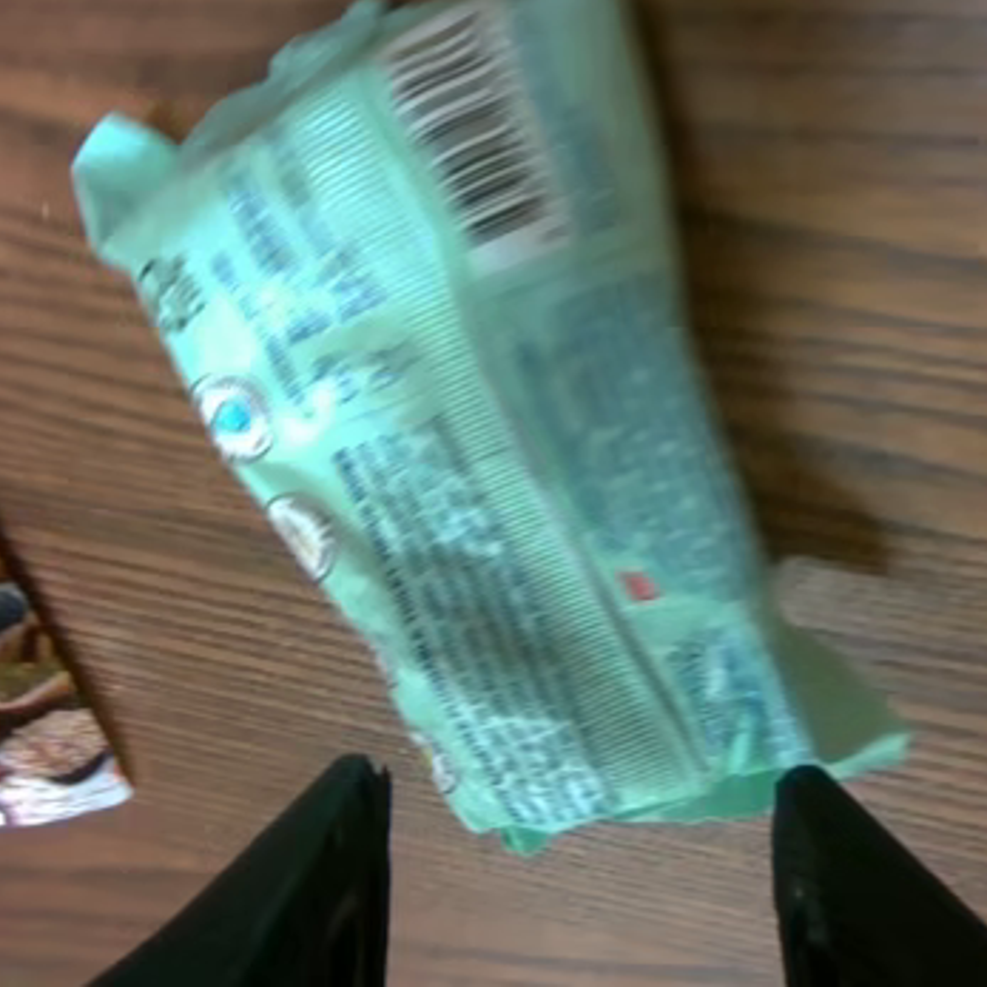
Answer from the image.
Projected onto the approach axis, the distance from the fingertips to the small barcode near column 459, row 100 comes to 0.04 m.
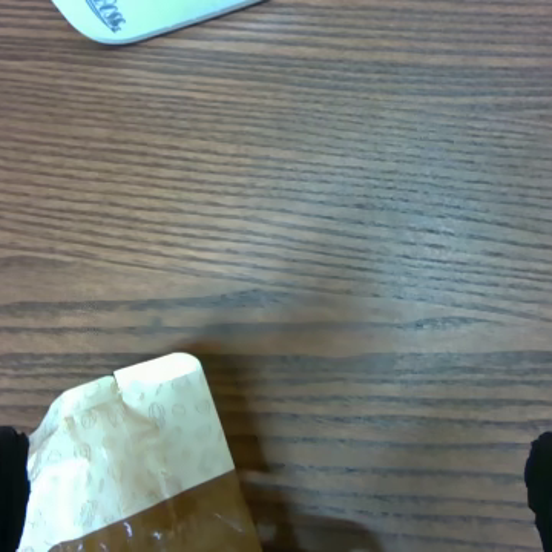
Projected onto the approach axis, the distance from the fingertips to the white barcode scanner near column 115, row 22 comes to 0.14 m.
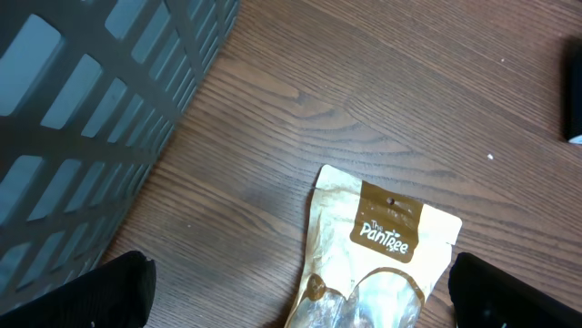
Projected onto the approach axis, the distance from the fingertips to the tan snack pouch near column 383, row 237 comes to 0.15 m.
